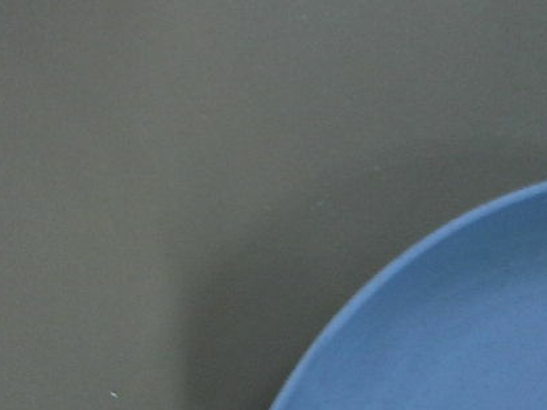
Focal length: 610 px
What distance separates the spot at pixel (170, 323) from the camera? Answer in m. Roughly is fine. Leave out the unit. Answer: 0.16
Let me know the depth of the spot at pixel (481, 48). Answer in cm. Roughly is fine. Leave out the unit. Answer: 18
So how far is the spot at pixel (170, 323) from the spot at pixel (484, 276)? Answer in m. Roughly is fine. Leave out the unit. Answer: 0.08
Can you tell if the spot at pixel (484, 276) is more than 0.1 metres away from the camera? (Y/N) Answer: Y.
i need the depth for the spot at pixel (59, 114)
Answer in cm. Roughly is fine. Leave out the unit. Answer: 16
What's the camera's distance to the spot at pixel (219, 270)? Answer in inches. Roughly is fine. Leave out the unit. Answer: 6
